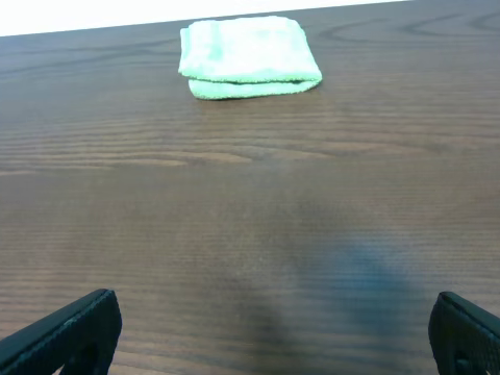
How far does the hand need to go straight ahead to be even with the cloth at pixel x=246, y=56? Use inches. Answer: 13.4 inches
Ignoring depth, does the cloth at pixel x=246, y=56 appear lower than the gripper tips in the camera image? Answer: no
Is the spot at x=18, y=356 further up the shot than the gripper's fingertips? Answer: no
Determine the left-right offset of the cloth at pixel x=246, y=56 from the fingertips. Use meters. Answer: left by 0.028 meters
